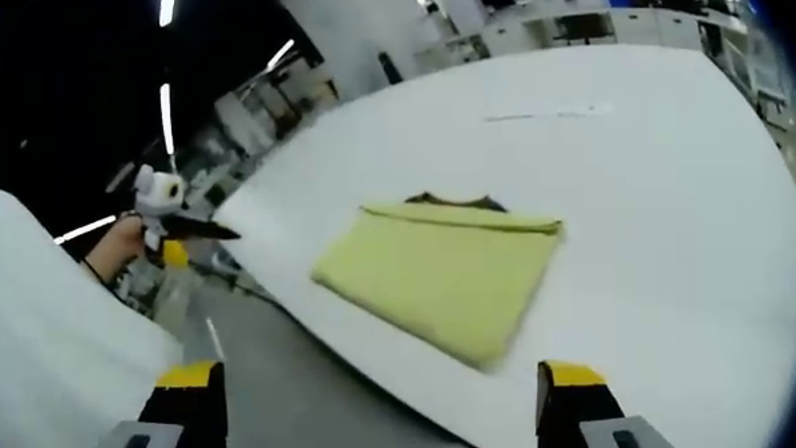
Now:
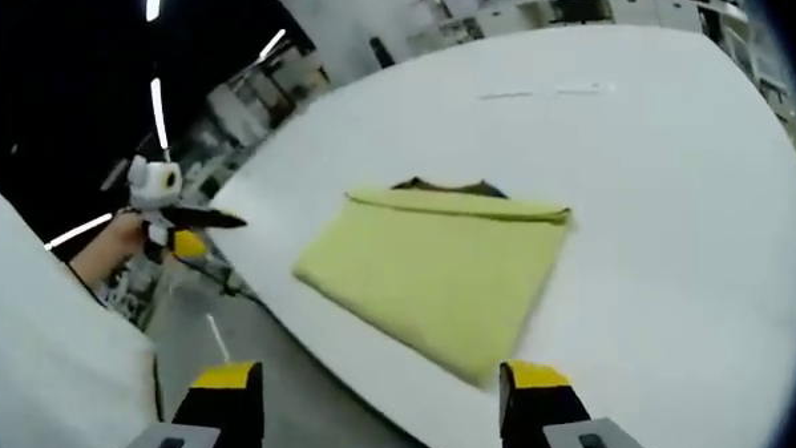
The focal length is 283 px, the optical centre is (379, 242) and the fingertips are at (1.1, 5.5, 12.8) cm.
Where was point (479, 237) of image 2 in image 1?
[481, 245]
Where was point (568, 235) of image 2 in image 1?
[558, 245]
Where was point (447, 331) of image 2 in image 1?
[454, 327]
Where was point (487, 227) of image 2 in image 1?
[488, 237]
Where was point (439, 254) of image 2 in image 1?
[447, 260]
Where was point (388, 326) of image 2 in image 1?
[402, 322]
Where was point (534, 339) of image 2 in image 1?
[528, 336]
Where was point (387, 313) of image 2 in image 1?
[400, 311]
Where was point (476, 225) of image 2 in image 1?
[478, 235]
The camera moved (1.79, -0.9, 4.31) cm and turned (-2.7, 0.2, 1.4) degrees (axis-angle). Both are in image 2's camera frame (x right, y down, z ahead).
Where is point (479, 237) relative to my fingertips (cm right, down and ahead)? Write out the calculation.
Same point in image 1: (481, 245)
Lens distortion: small
Corrected for the turn = (481, 245) rotated by (2.7, -0.2, -1.4) degrees = (480, 229)
Shift in y = 229 - 237 = -8 px, too small to triangulate
Estimated depth ~ 29.1 cm
Right of the camera ~ 10.7 cm
Down from the camera ~ -0.6 cm
Offset = (right, down, depth) - fingertips = (10.7, -0.6, 29.1) - (1.1, 5.5, 12.8) = (9.6, -6.1, 16.3) cm
Between the fingers? no
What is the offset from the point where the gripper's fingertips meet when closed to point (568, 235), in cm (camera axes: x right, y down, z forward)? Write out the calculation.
Same point in image 1: (558, 245)
Lens distortion: large, but it mostly cancels out here
Corrected for the turn = (558, 245) rotated by (2.7, -0.2, -1.4) degrees = (557, 227)
Shift in x = 557 - 568 = -11 px
Pixels from centre = 557 - 379 = 178 px
Depth = (focal length * move right - pixels from centre * move ahead) / shift = (283 * 1.79 - 178 * 4.31) / (-11) = (506.57 - 767.18) / (-11) = -260.61 / (-11) = 23.7 cm
Right of the camera ~ 18.8 cm
Down from the camera ~ -0.7 cm
Offset = (right, down, depth) - fingertips = (18.8, -0.7, 23.7) - (1.1, 5.5, 12.8) = (17.7, -6.2, 10.9) cm
Between the fingers? no
